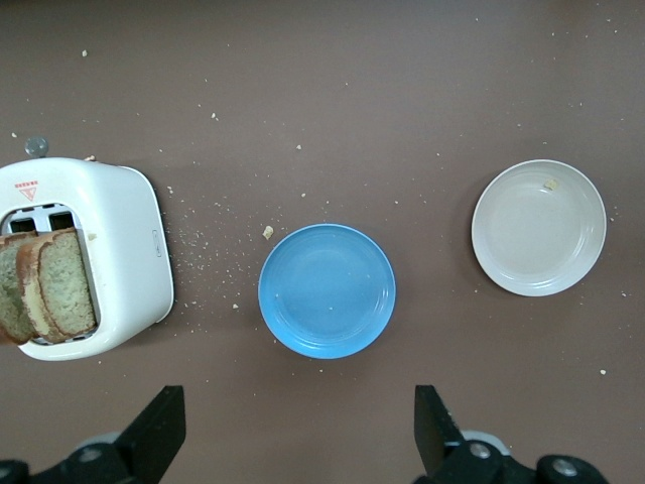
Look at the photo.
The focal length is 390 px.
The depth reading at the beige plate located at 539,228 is 57.1 cm.
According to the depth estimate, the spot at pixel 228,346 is 59.2 cm from the camera.
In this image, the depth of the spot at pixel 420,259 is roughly 58.2 cm.
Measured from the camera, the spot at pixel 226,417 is 60.3 cm away.
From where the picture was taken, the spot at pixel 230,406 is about 60.1 cm away.
